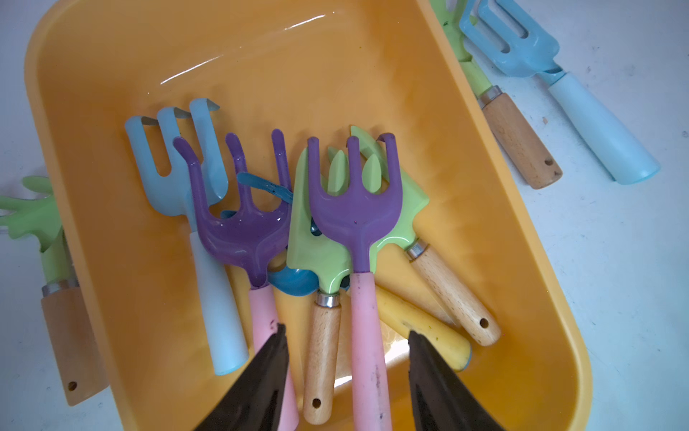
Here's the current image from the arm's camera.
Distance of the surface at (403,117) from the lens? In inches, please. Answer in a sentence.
The camera is 8.4 in from the surface at (403,117).

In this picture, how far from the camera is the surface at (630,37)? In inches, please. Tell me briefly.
8.9 in, roughly.

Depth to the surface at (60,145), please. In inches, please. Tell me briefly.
5.7 in.

